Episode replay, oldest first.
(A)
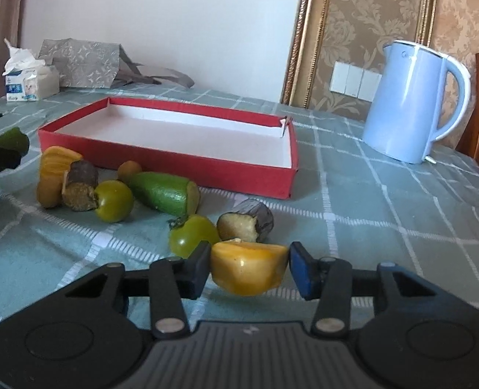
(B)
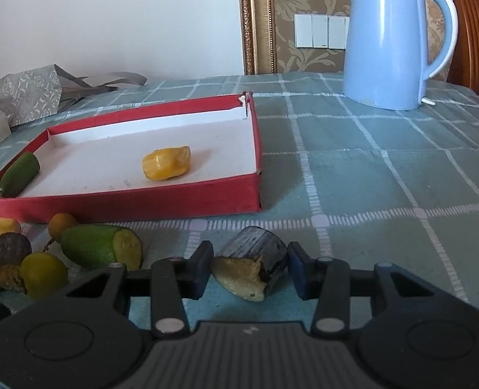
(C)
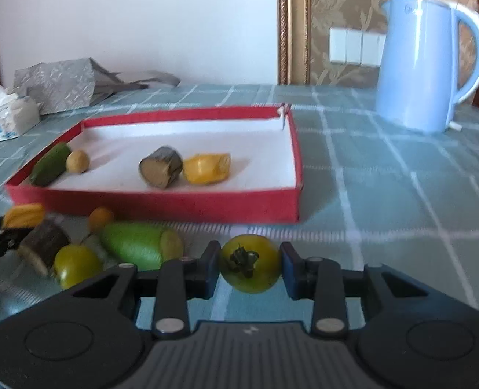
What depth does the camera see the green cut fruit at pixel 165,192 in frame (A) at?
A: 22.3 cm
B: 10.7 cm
A
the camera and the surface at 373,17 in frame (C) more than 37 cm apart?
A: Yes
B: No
A
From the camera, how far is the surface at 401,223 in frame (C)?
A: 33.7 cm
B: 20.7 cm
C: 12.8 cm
B
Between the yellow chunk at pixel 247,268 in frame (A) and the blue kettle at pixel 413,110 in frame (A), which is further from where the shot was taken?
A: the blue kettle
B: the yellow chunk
A
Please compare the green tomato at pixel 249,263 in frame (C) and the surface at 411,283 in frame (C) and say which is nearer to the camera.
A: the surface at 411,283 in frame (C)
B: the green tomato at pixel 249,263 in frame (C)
A
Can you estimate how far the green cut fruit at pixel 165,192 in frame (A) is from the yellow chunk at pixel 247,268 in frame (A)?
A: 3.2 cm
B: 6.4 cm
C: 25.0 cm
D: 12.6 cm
D
